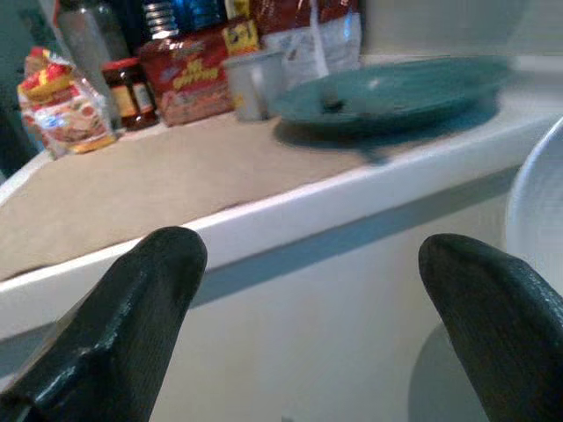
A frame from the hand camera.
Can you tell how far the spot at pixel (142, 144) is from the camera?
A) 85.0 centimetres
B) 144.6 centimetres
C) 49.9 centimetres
C)
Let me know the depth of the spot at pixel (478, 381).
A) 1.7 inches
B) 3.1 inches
B)
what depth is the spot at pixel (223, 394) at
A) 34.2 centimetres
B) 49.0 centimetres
A)
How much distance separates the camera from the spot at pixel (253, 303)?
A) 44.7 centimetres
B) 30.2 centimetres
B)
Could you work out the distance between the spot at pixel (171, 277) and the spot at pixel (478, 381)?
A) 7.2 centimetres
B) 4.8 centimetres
A)
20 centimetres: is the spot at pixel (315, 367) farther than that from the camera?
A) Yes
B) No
A)
